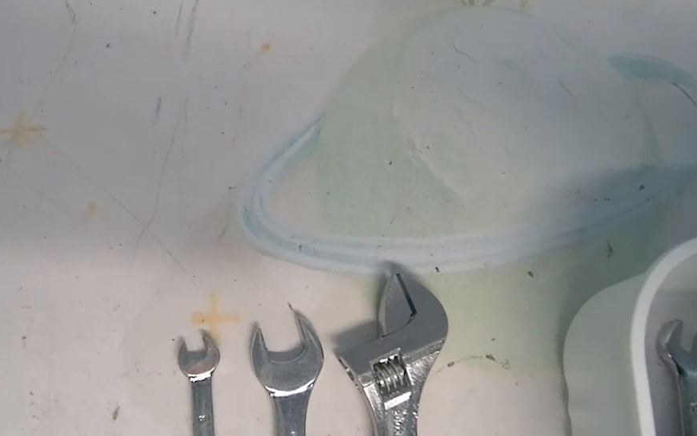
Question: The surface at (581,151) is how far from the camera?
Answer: ~33 centimeters.

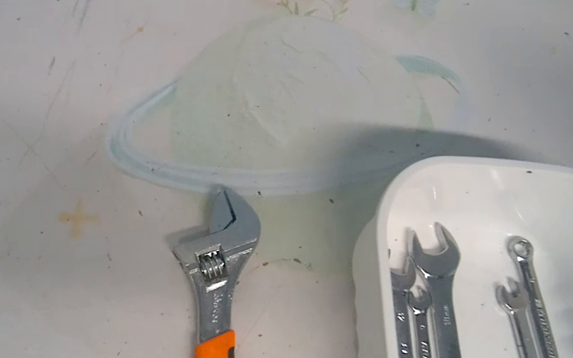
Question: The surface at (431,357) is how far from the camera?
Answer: ~28 centimeters.

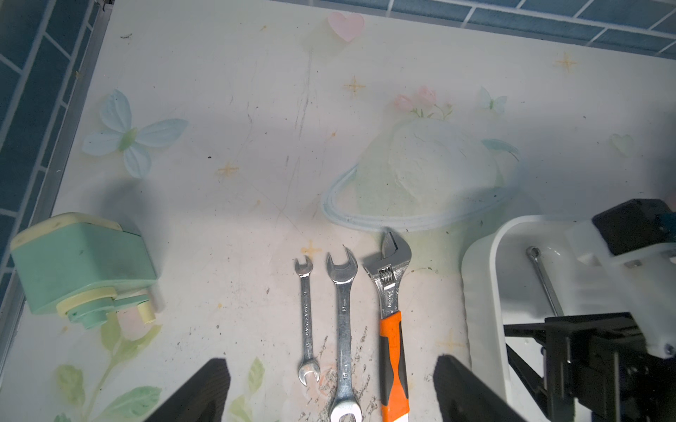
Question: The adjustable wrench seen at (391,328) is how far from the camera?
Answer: ~25 centimeters.

